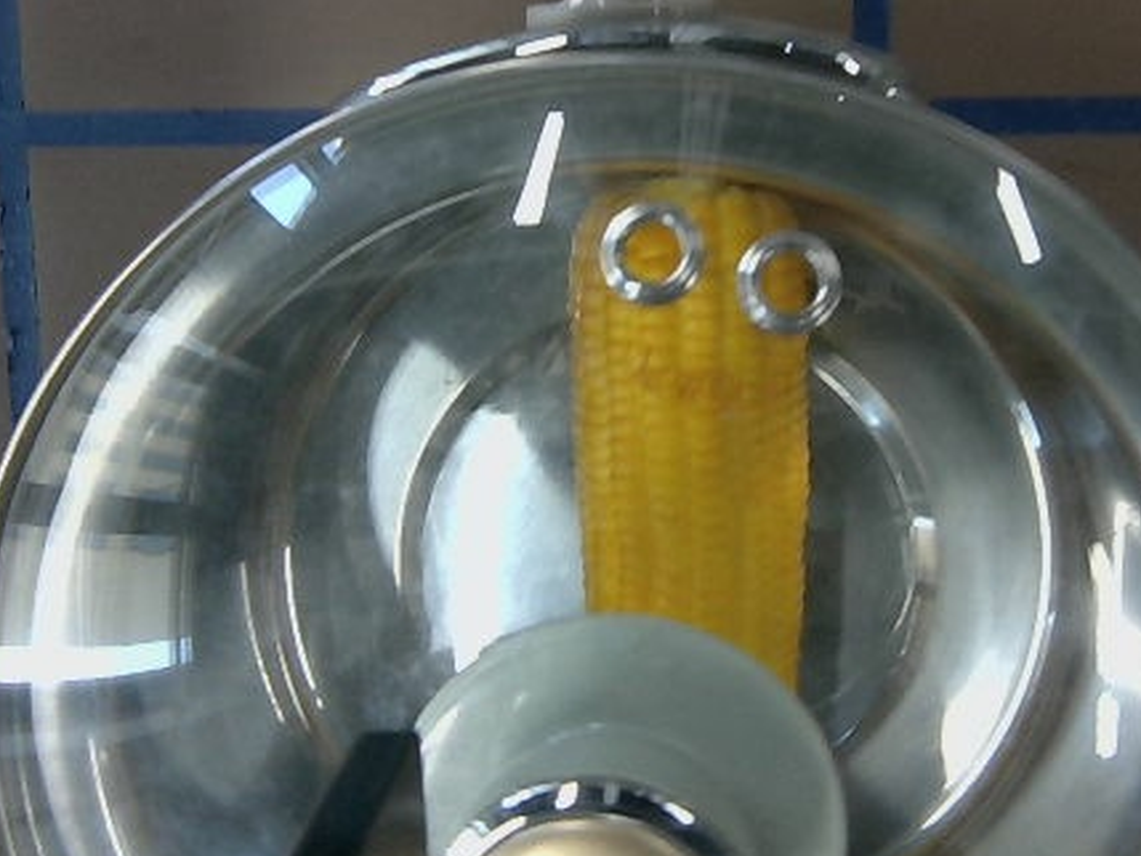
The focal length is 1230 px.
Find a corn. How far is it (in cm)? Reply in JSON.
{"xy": [687, 397], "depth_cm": 24.7}
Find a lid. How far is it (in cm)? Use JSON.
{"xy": [293, 477], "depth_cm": 27.3}
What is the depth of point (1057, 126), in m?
0.33
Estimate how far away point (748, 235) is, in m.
0.24
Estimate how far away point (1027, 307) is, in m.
0.21
